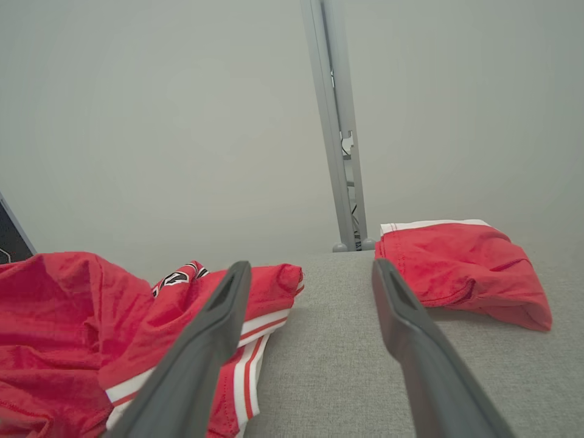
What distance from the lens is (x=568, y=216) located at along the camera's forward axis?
597 millimetres

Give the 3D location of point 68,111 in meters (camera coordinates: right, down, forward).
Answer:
(-0.540, -0.259, 0.758)

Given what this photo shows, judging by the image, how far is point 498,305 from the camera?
0.224 meters

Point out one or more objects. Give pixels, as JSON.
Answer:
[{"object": "garment", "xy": [40, 316]}]

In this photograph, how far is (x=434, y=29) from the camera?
1.787 feet

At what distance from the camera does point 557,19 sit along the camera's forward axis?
491 mm

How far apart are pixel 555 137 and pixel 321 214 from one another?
0.493 m

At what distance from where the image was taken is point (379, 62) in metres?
0.587

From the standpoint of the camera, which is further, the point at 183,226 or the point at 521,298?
the point at 183,226

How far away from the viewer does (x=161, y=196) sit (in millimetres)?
793

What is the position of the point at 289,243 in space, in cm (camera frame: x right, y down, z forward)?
(-0.6, 6.2, 76.5)

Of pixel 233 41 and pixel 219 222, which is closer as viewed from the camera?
pixel 233 41

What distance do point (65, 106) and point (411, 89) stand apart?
0.794 m

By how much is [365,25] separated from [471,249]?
477 mm

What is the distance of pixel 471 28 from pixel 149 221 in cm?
83.7

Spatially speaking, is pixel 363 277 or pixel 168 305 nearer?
pixel 168 305

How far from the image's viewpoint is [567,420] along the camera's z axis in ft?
0.515

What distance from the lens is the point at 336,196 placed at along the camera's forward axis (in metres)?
0.701
